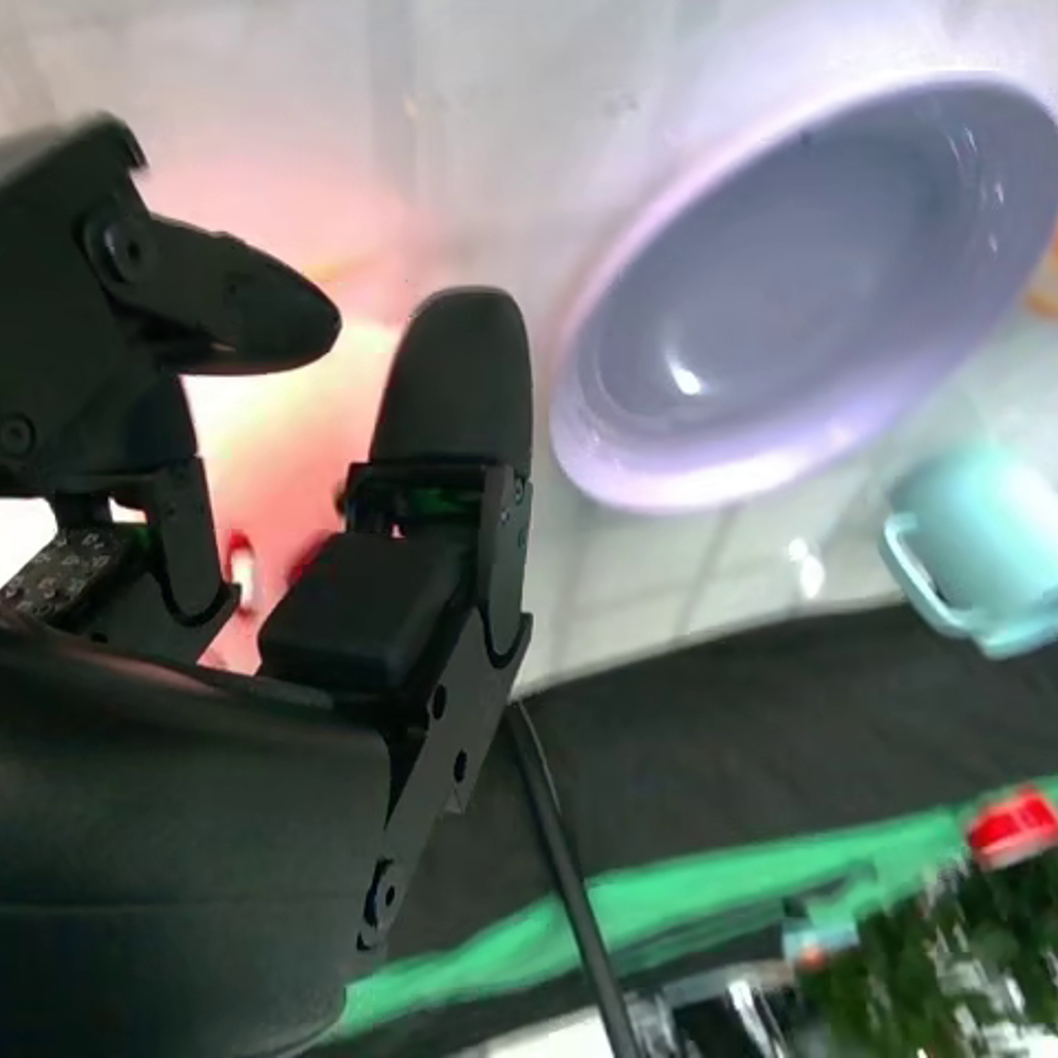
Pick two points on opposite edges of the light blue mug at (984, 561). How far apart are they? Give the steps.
True span ≈ 9.2 cm
Endpoints: (925, 618), (1057, 492)
Apparent span = √((1057 − 925)² + (618 − 492)²) = 182 px
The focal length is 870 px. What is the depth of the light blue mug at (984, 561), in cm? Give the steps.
Distance = focal length × true span / apparent span = 870 × 9.2 / 182 = 44.0 cm
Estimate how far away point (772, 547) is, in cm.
50.6
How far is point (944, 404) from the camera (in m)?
0.440
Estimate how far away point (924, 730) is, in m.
0.921
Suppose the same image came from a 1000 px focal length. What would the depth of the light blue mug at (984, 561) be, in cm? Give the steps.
Distance = focal length × true span / apparent span = 1000 × 9.2 / 182 = 50.5 cm
